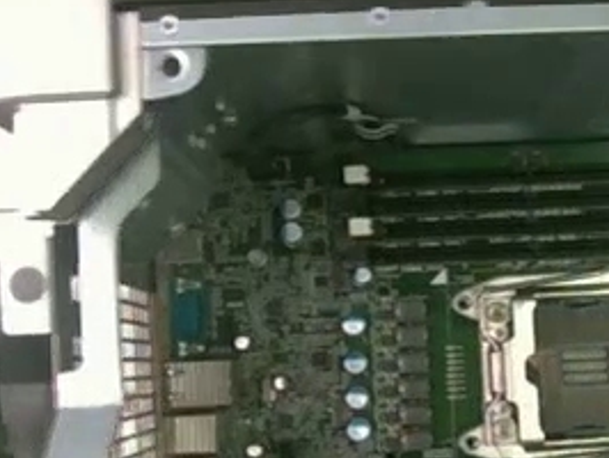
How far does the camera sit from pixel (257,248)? around 36.8 cm
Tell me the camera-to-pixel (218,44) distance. around 22.5 cm
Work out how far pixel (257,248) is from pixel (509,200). around 10.3 cm
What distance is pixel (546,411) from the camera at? around 34.6 cm
